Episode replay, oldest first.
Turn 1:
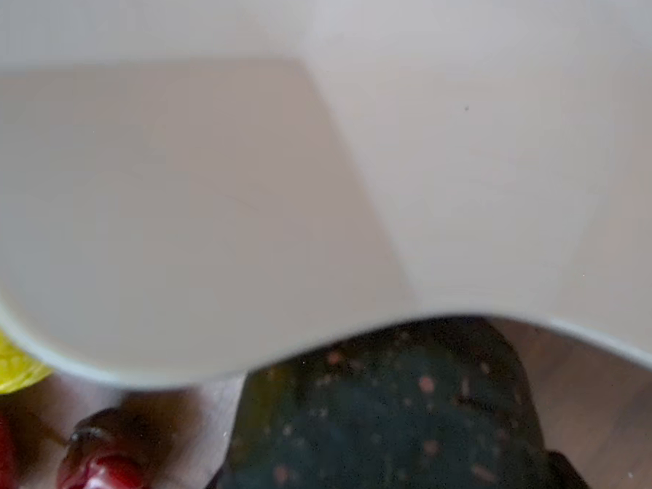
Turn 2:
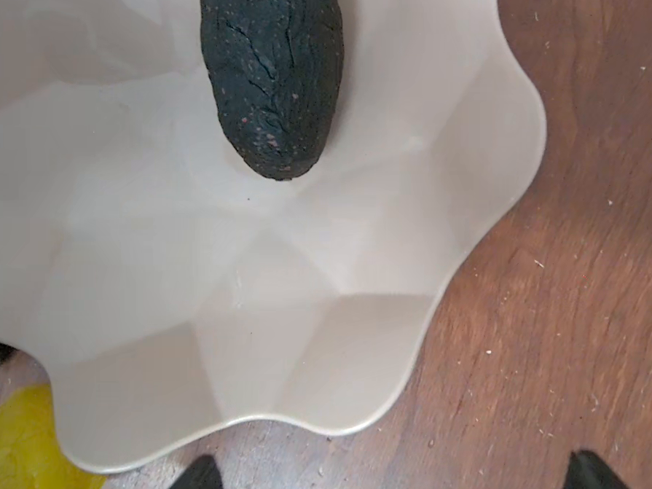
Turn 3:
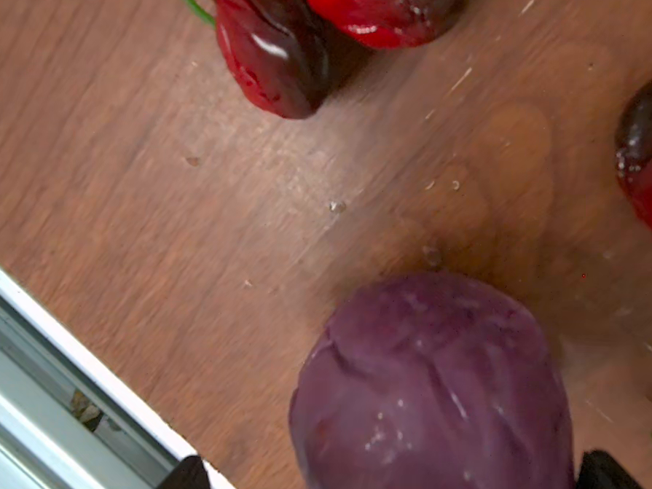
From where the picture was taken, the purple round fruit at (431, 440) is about 7.5 cm away.
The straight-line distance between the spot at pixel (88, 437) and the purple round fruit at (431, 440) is 14.9 cm.
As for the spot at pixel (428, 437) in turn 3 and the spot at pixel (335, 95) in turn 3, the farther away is the spot at pixel (335, 95) in turn 3.
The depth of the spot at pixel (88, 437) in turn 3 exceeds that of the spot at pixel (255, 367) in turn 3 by 4.0 cm.
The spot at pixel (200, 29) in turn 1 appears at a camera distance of 8.4 cm.
